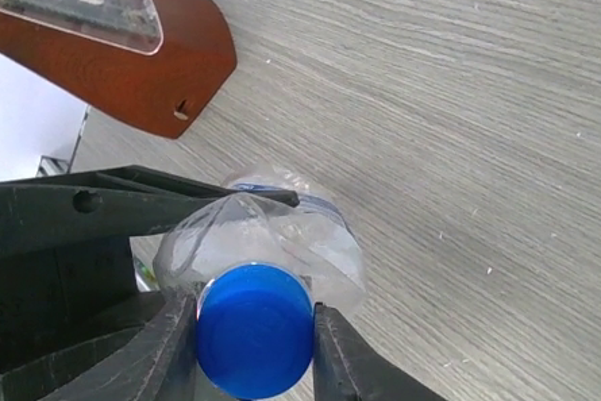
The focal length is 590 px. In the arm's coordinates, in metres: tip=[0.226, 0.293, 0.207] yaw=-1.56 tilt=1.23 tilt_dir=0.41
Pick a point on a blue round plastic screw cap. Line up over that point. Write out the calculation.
Blue round plastic screw cap: at (255, 330)
Spot straight below the gripper: (557, 333)
Error right in the picture ≈ 0.010 m (measured parallel to the ground, though from here the point appears left of the landing spot)
Error up in the picture ≈ -0.004 m
Picture right, in the arm's axes = (cos(yaw), sin(yaw)) = (cos(-1.56), sin(-1.56)) = (0.011, -1.000)
Picture up, in the arm's axes = (-sin(yaw), cos(yaw)) = (1.000, 0.011)
Move = error right · picture right + error up · picture up = 0.010 · (0.011, -1.000) + (-0.004) · (1.000, 0.011) = (-0.004, -0.010) m
Goal = tip + move = (0.226, 0.293) + (-0.004, -0.010) = (0.222, 0.283) m
Length of the move = √((-0.004)² + (-0.010)²) = 0.011 m
Already lined up (within 0.02 m)? 0.011 < 0.02, so yes
